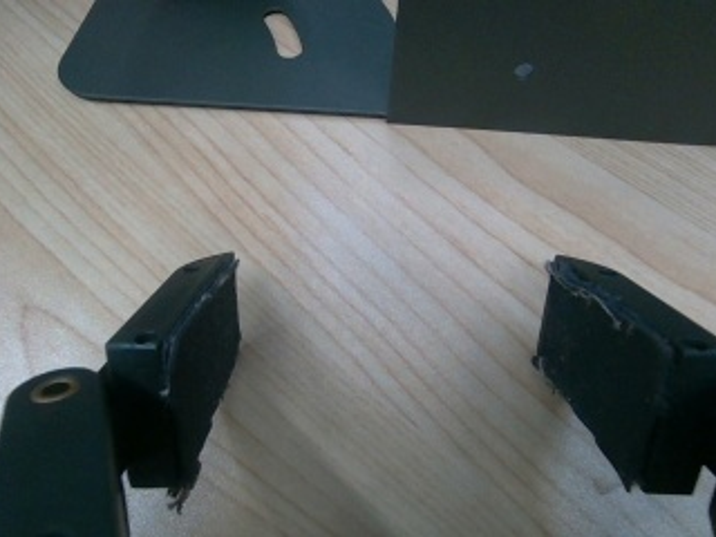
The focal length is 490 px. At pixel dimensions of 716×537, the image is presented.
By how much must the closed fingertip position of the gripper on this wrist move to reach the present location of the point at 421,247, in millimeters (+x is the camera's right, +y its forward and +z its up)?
(11, 7, 12)

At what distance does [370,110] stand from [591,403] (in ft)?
0.32

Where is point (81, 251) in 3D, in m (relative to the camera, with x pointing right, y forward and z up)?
(-0.068, 0.117, 0.004)

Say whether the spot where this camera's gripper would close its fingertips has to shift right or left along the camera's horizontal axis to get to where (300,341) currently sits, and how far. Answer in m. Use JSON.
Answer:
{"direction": "left", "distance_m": 0.018}

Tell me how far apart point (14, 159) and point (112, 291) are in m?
0.06

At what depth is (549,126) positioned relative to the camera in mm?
138

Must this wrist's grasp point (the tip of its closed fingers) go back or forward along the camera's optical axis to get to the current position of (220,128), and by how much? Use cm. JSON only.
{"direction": "forward", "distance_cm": 2.5}

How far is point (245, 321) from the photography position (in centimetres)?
10.9

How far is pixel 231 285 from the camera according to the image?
87 millimetres

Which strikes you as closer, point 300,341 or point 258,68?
point 300,341

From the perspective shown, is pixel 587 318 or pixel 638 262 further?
pixel 638 262

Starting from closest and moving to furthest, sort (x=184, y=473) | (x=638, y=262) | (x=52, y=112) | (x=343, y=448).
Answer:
(x=184, y=473) < (x=343, y=448) < (x=638, y=262) < (x=52, y=112)

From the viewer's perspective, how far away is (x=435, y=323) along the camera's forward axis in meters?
0.11

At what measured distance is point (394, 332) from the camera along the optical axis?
0.11 metres

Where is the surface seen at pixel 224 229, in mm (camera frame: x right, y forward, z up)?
(-33, 121, 10)

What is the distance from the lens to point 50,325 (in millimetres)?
107

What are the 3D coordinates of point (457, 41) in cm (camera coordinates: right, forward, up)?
(2.4, 12.0, 5.6)

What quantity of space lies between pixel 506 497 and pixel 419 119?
9.8cm

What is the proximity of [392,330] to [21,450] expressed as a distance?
0.07 m

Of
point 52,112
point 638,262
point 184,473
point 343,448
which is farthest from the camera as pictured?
point 52,112

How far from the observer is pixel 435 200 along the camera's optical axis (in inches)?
5.00

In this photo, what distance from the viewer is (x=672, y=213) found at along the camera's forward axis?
0.13 metres

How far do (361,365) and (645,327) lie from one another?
0.184 feet

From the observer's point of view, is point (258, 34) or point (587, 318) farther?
point (258, 34)

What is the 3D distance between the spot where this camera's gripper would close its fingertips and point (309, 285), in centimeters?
1.7

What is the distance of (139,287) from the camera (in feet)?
0.37
